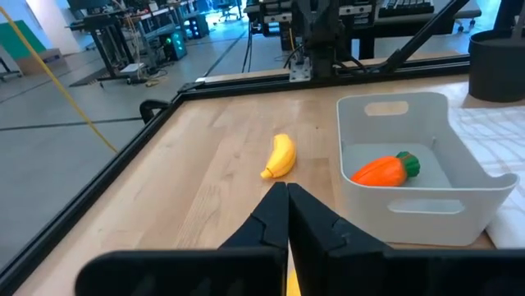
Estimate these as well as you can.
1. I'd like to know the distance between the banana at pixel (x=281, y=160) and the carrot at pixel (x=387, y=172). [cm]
Somewhere around 13.5 centimeters.
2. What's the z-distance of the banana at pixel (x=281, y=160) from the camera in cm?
It's 37.0 centimeters away.
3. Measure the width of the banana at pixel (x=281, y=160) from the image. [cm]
3.5 centimeters, roughly.
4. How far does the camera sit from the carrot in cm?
Roughly 30.2 centimeters.
